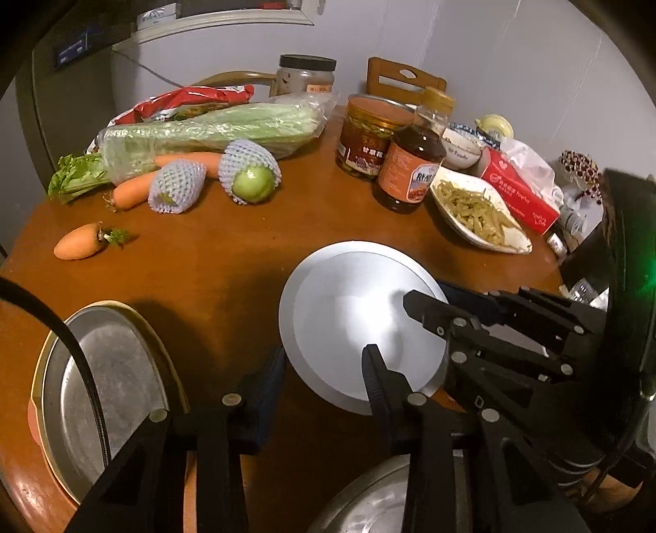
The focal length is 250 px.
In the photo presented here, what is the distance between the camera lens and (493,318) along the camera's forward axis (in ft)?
0.428

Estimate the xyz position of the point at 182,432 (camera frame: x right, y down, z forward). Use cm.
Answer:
(-4.7, 4.8, 6.3)

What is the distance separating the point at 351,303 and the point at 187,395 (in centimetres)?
13.1

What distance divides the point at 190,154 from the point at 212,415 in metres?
0.268

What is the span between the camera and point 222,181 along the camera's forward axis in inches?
8.52

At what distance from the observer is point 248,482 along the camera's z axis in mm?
120

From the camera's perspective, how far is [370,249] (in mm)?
166

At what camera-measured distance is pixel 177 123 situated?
199 millimetres

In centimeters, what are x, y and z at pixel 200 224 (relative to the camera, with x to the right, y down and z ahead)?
(-12.4, -6.2, 22.2)

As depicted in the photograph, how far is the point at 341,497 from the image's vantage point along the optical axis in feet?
0.306

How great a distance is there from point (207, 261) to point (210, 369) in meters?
0.094

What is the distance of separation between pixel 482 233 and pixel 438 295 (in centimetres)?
19.1

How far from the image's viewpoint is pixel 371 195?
0.960 ft

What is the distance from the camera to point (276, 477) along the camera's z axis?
0.126m

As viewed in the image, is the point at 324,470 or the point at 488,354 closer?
the point at 488,354

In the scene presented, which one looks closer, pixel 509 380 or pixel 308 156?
pixel 509 380

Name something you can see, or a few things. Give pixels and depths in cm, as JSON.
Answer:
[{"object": "white plate", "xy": [353, 324], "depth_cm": 16.3}]

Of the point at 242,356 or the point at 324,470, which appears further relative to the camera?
the point at 242,356
